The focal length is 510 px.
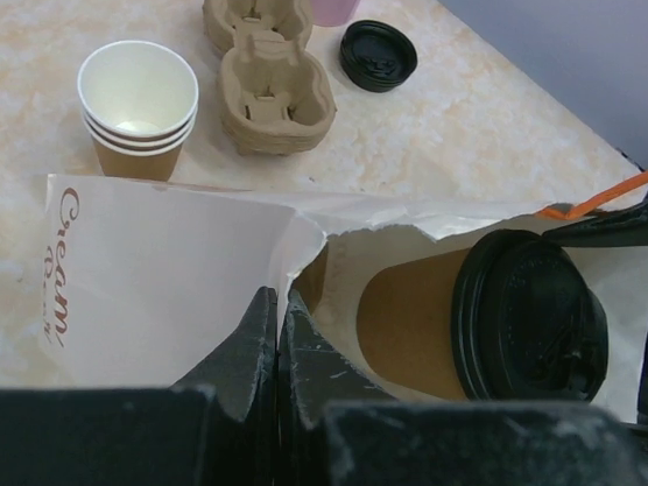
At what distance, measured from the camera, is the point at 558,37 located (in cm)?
72.6

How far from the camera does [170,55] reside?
0.386 meters

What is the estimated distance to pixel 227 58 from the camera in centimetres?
46.0

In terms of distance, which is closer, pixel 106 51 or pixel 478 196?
pixel 106 51

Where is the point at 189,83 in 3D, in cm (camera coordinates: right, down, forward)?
(-10.6, -12.5, 38.5)

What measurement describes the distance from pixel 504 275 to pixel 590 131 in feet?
1.948

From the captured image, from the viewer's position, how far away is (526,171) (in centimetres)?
63.4

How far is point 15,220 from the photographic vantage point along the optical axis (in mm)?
405

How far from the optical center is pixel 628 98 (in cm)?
72.5

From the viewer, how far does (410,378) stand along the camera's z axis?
0.247 m

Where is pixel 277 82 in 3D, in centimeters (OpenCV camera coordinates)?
(-4.7, -16.2, 50.5)

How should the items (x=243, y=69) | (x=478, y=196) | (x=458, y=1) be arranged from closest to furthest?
1. (x=243, y=69)
2. (x=478, y=196)
3. (x=458, y=1)

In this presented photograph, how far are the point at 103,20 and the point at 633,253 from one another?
53.2 centimetres

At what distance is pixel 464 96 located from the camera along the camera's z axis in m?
0.656

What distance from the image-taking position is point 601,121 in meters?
0.764

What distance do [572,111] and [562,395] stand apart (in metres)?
0.672

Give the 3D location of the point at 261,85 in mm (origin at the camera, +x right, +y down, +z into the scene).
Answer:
(-63, -158, 500)

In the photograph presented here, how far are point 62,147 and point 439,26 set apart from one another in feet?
1.706

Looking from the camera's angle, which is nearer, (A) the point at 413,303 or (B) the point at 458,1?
(A) the point at 413,303

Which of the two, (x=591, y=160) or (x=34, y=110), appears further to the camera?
(x=591, y=160)

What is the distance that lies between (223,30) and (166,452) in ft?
1.663

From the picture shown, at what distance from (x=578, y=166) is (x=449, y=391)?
1.800 feet

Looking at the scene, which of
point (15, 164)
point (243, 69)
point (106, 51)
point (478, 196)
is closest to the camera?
point (106, 51)
